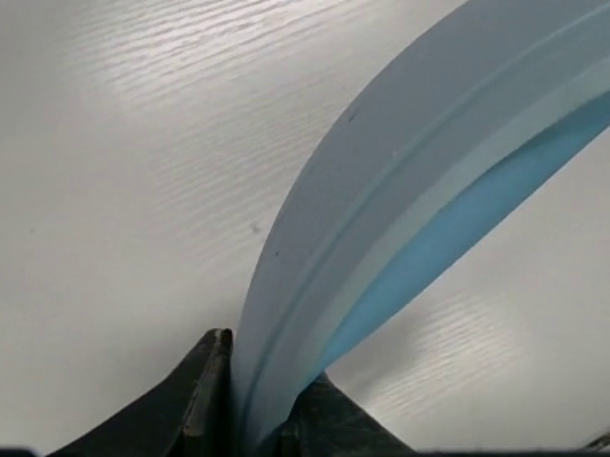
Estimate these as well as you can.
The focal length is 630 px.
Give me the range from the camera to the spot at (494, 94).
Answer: 8.6 cm
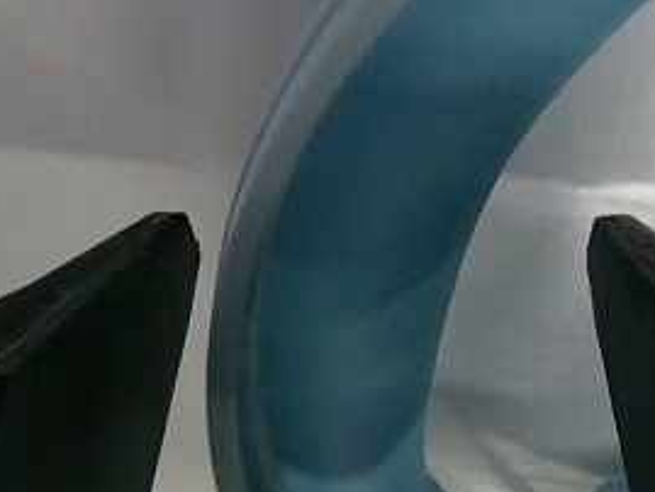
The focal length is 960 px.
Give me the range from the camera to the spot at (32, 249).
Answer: 18.2 cm
